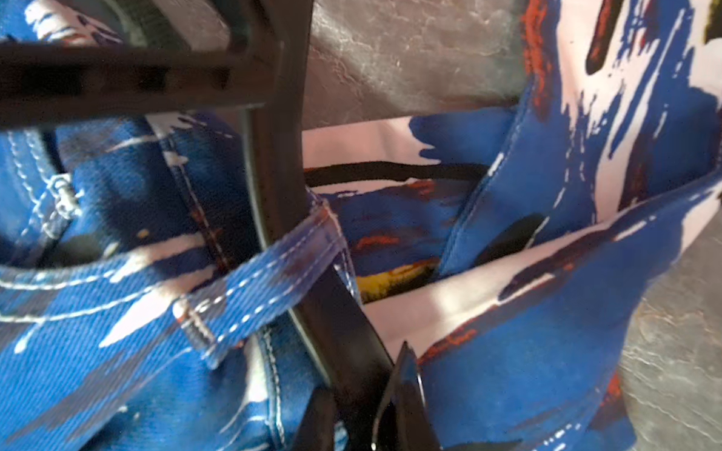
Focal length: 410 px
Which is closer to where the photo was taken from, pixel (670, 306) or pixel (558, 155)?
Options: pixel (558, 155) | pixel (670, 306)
pixel (558, 155)
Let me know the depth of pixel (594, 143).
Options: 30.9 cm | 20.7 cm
20.7 cm
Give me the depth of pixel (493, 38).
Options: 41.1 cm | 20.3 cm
20.3 cm
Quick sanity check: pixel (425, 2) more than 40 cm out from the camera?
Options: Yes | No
No
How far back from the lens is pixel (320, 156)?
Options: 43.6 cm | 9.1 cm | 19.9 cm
19.9 cm
